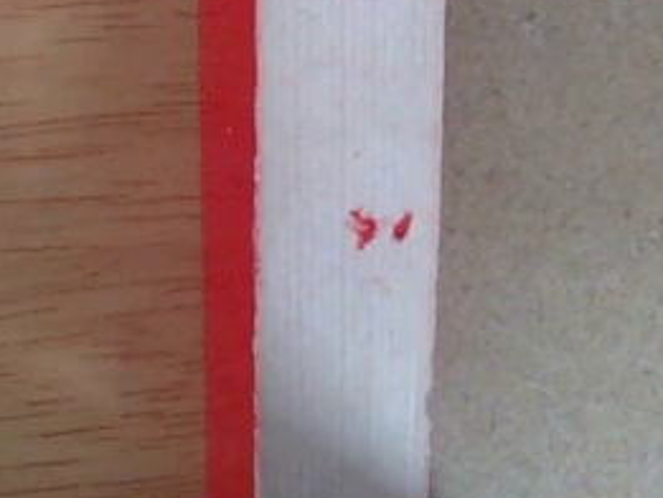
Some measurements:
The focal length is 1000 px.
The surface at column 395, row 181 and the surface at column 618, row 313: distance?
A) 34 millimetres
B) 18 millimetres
A)

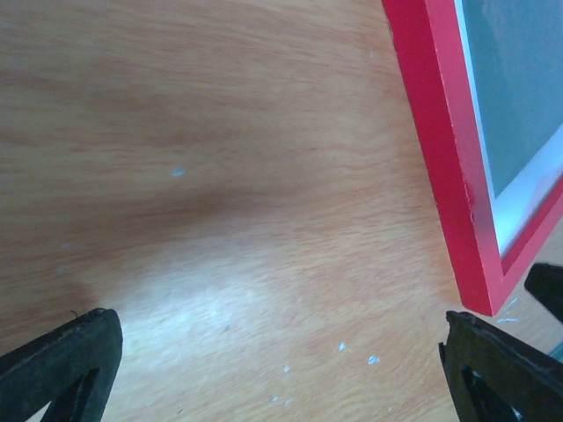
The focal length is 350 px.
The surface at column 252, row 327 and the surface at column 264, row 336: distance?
8 millimetres

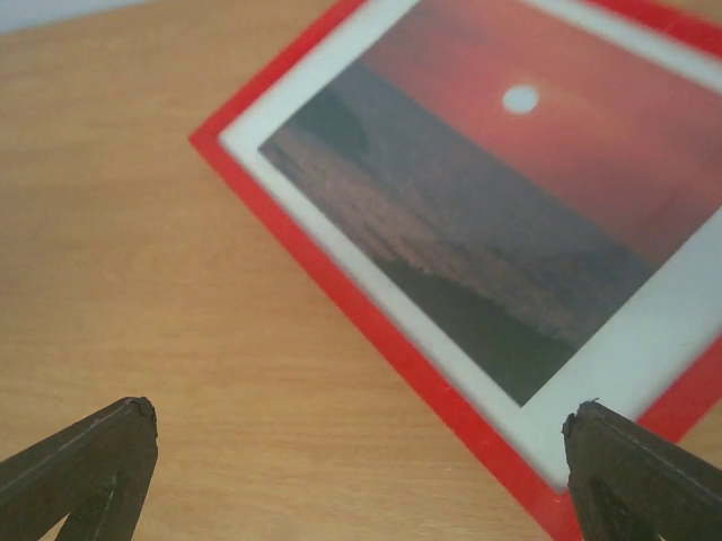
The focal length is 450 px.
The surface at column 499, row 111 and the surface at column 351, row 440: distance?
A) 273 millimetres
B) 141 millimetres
A)

